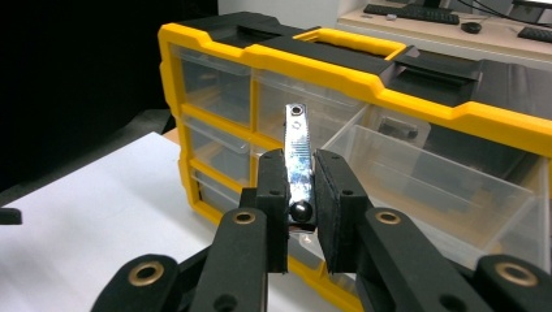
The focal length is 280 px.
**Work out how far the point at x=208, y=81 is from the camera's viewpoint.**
Maybe 0.336 metres.

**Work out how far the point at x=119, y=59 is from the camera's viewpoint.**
Maybe 1.306 metres.

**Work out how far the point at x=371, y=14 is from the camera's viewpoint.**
Maybe 1.223 metres.

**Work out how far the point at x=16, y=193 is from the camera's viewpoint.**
Maybe 1.146 metres.

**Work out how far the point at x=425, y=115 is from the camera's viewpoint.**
Maybe 0.202 metres.

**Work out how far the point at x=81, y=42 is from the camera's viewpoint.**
Maybe 1.144 metres.

